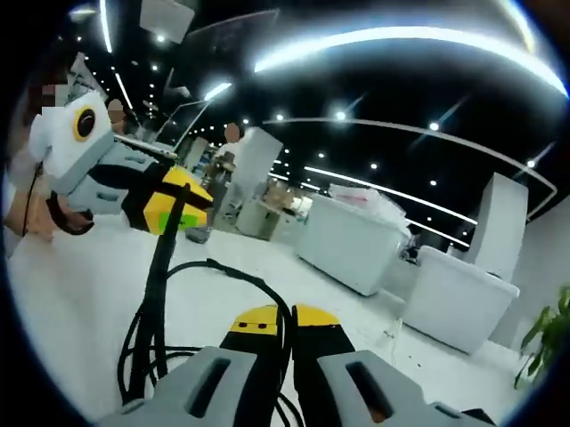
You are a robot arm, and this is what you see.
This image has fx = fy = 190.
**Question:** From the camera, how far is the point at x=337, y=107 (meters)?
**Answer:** 2.946

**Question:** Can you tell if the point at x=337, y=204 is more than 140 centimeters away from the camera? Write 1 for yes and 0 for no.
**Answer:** 0

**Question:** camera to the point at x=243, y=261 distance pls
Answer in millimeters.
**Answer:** 487

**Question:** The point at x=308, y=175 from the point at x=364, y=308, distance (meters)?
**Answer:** 4.986

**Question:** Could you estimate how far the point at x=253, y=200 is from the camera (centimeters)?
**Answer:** 386.8

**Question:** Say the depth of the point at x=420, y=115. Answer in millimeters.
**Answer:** 2027

